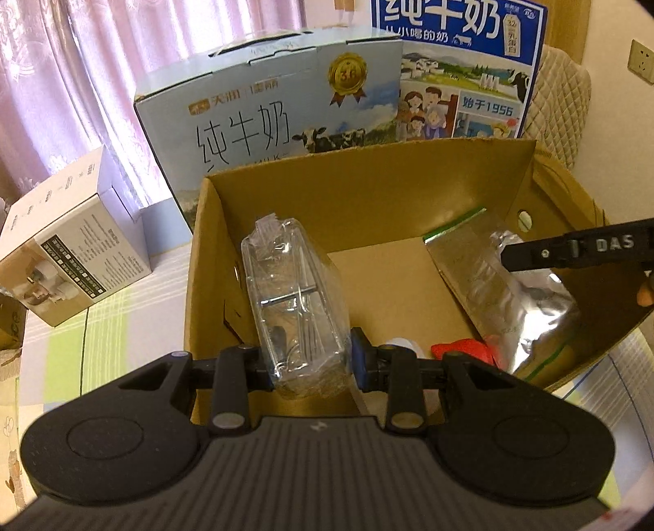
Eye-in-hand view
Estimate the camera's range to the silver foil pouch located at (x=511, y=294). approximately 222 millimeters
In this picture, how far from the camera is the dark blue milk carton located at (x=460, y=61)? approximately 290 millimeters
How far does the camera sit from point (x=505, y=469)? approximately 39 millimeters
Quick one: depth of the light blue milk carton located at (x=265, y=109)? approximately 253 millimeters
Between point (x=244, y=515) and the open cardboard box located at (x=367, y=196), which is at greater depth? the open cardboard box located at (x=367, y=196)
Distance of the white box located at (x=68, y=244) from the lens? approximately 237 millimeters
